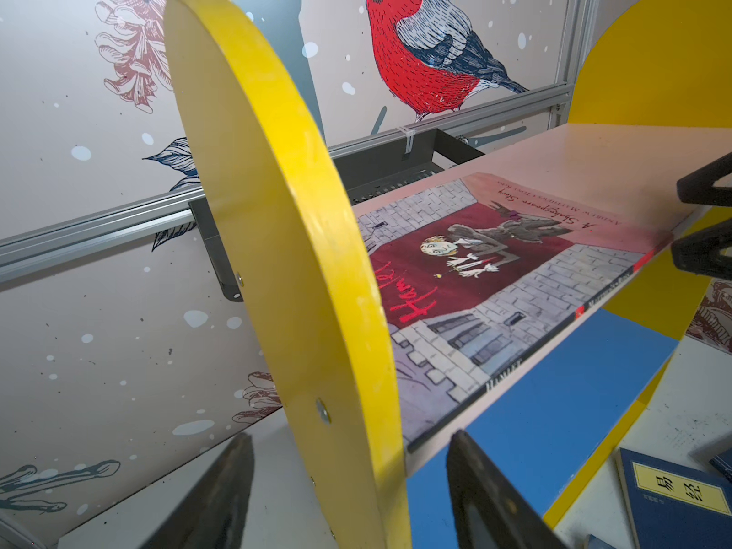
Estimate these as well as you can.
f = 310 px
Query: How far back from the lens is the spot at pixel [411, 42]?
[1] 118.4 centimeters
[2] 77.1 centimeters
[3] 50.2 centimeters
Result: [3] 50.2 centimeters
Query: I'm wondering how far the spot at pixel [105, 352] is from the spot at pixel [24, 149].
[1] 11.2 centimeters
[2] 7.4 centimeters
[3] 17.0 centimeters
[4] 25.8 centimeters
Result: [4] 25.8 centimeters
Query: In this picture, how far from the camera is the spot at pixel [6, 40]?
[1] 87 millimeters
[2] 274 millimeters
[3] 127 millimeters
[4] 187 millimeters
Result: [2] 274 millimeters
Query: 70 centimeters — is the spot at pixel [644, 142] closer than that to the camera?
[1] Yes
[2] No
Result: [1] Yes
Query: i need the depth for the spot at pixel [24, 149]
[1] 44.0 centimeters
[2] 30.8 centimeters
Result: [2] 30.8 centimeters
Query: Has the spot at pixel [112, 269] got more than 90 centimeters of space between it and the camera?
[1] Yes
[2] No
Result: [2] No
